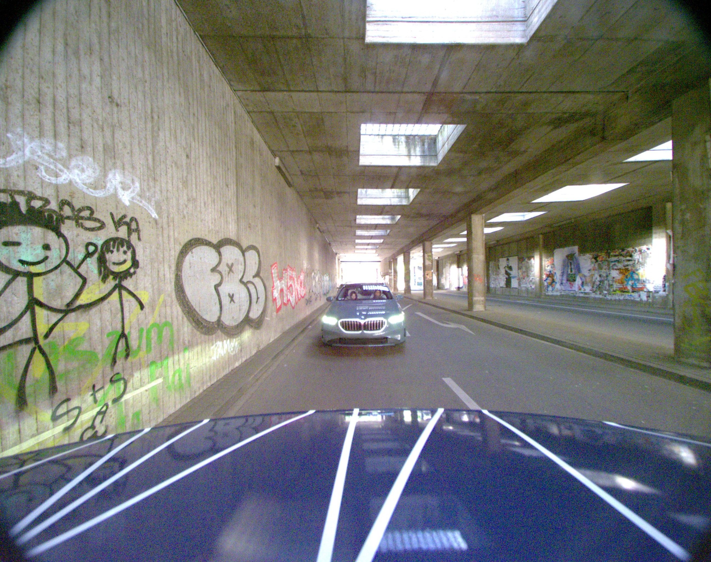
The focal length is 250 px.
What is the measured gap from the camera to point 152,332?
262 cm

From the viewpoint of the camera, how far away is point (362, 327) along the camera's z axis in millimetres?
5002

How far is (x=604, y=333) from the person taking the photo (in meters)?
7.02

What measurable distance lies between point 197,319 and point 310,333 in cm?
514

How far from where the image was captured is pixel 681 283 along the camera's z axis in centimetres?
379

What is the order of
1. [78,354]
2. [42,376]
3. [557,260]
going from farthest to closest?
[557,260] > [78,354] > [42,376]

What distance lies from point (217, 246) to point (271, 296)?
263 centimetres

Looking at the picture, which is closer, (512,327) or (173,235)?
(173,235)

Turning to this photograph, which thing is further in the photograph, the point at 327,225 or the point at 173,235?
the point at 327,225

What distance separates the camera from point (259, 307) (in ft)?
18.4

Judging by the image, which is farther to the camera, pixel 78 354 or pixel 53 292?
pixel 78 354

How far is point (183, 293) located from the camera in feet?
10.2

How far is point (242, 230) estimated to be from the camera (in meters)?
4.77

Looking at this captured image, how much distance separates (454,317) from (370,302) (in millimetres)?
4754

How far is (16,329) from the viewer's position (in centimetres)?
158

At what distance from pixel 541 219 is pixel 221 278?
16.8m

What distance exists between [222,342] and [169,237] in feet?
6.00

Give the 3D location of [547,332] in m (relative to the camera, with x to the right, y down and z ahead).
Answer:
(5.14, 1.32, 6.73)

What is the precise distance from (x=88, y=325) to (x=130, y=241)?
84 centimetres

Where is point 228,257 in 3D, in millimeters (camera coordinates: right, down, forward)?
(-2192, -449, 4250)

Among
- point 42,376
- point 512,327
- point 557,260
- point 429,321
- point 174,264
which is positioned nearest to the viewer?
point 42,376

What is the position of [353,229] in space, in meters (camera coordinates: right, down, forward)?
(-0.18, -3.44, 15.87)

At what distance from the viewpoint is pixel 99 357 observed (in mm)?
2071
